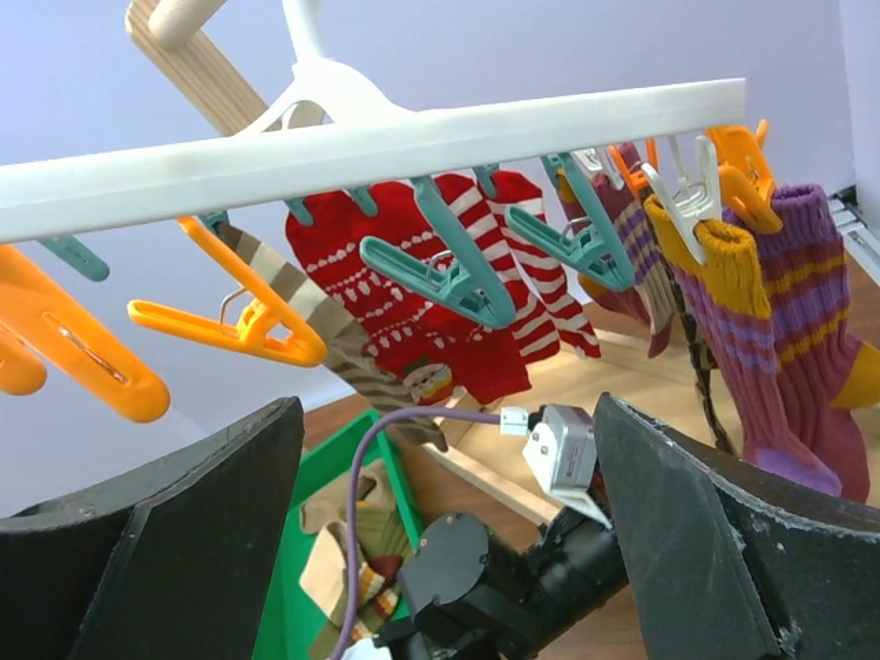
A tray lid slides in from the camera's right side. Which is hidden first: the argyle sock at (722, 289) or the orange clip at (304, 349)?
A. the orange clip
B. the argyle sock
B

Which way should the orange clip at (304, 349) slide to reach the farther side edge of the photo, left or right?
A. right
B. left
A

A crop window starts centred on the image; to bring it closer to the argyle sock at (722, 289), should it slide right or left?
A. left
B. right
B

